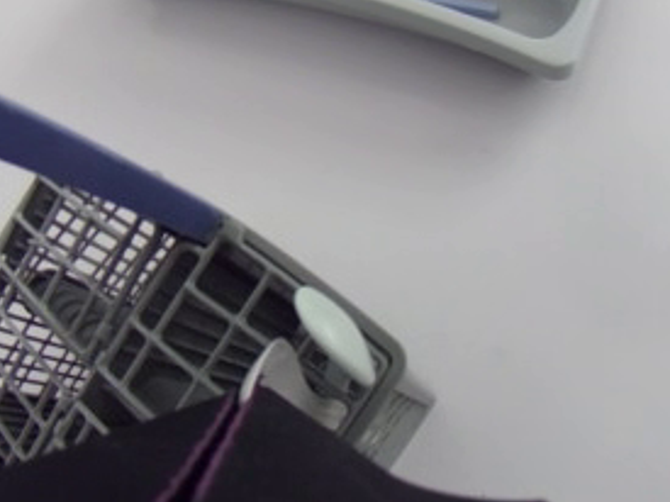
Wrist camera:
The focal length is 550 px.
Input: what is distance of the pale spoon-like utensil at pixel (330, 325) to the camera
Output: 11.7 centimetres
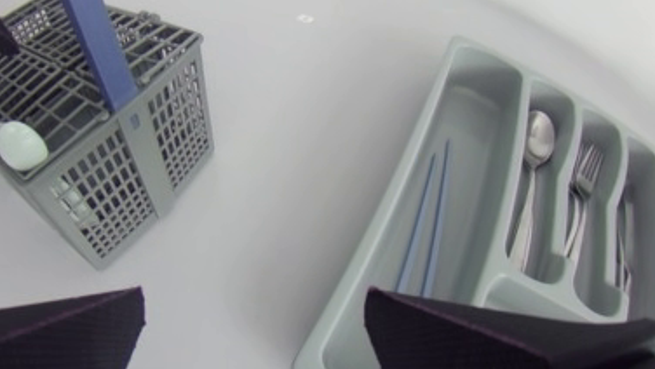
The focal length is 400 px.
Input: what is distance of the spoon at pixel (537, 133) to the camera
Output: 36.1 centimetres
